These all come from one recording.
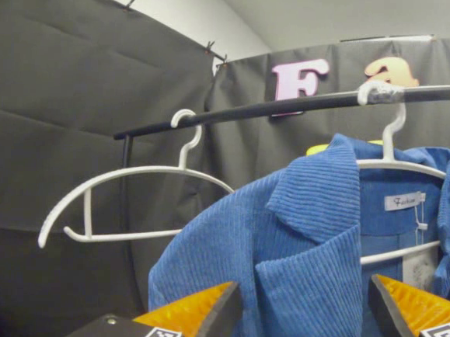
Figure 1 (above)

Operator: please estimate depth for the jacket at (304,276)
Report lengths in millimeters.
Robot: 147mm
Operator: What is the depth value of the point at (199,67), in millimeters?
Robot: 1318mm
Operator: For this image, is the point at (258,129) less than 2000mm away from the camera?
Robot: yes
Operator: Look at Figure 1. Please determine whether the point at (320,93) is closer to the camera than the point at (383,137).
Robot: no
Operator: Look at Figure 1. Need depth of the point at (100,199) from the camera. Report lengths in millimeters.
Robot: 892mm
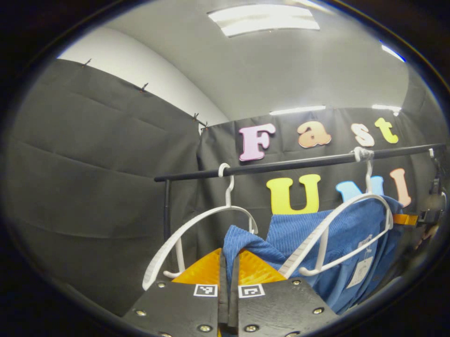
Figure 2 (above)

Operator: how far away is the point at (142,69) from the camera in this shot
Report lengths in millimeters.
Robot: 1010mm
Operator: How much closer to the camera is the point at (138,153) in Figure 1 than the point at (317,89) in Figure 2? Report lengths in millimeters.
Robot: 684mm
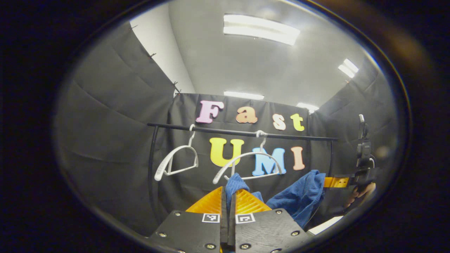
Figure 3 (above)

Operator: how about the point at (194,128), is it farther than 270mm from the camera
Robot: yes
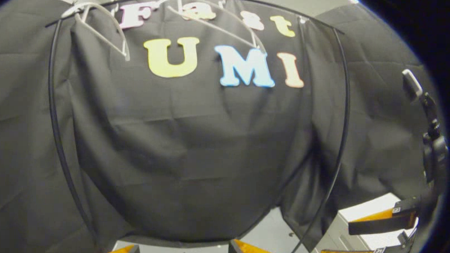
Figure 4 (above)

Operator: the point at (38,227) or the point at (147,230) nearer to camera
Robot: the point at (38,227)
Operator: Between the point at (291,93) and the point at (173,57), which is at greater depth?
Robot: the point at (291,93)
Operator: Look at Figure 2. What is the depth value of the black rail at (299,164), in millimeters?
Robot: 242mm
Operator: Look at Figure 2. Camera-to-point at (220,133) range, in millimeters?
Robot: 1254mm
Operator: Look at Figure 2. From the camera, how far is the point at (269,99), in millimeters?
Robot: 2221mm
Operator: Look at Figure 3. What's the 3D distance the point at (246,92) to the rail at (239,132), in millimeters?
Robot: 2607mm
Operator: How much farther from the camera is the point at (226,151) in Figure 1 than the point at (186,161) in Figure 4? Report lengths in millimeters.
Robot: 214mm
